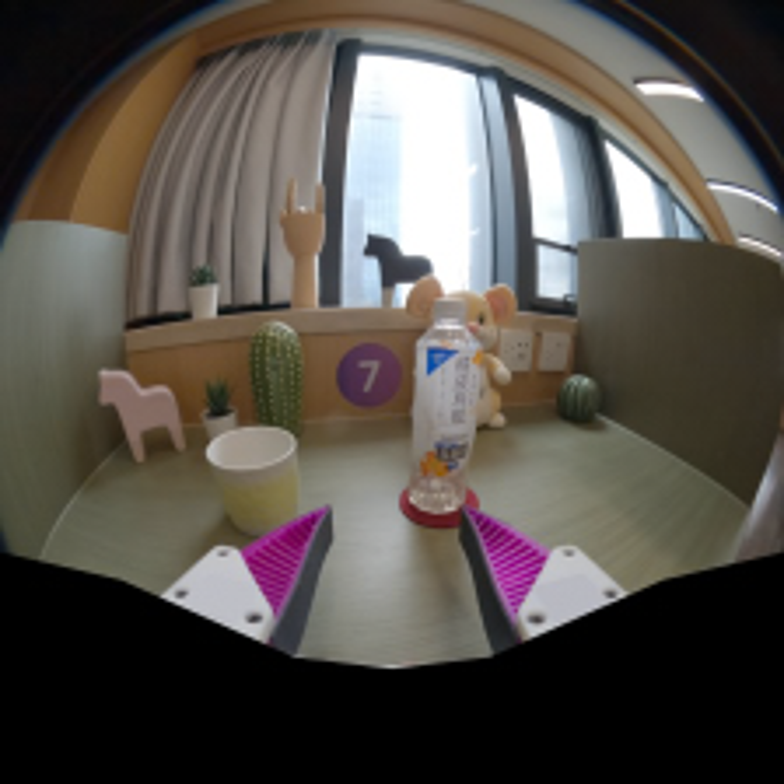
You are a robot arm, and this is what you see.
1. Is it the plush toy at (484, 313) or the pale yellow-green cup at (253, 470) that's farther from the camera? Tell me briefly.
The plush toy is the farther one.
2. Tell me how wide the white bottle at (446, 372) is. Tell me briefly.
I'd estimate 5.3 cm.
